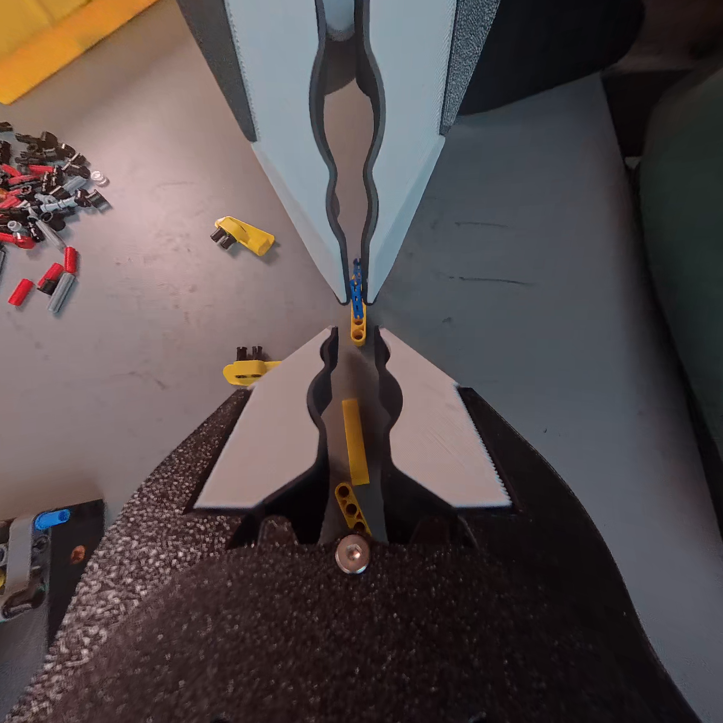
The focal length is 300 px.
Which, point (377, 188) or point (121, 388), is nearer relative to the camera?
point (377, 188)

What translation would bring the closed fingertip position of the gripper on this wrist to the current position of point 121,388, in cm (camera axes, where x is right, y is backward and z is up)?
(-12.5, -0.5, -2.8)

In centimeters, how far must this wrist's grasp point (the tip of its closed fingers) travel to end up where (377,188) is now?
6.6

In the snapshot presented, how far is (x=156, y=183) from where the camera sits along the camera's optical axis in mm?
194

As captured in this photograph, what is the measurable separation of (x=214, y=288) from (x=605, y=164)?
0.251m

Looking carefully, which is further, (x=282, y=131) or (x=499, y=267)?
(x=499, y=267)

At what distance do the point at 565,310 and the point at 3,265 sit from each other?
12.73 inches

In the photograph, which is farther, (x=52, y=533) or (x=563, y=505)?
(x=52, y=533)

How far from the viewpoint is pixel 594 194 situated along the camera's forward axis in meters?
0.185

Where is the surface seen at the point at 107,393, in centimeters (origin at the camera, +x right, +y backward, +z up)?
(-13.2, -15.7, -1.7)

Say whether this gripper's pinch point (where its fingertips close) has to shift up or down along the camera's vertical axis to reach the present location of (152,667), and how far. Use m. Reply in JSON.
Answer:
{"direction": "down", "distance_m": 0.055}

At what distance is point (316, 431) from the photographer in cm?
8.0

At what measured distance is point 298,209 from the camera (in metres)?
0.109

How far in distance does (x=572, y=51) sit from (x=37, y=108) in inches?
14.36

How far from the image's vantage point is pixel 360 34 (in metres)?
0.089

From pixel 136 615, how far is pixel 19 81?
0.346 meters

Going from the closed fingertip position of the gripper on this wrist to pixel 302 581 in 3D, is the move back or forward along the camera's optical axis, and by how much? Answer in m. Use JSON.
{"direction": "back", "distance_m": 0.104}

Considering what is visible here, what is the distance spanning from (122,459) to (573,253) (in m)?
0.264

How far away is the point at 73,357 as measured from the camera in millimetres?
163

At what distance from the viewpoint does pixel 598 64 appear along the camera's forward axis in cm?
20.6

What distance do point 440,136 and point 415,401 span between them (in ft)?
0.284

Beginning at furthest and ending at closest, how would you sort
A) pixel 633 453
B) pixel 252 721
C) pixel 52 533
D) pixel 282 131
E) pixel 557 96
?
1. pixel 557 96
2. pixel 633 453
3. pixel 52 533
4. pixel 282 131
5. pixel 252 721

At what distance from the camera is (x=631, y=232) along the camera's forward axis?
0.177m

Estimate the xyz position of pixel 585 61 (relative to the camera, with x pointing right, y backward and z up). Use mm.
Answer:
(149, -202, 199)

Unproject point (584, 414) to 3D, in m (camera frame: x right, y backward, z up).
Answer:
(0.110, -0.150, -0.026)

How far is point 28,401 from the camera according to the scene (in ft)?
0.514

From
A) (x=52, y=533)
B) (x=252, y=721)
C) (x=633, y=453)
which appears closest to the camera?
(x=252, y=721)
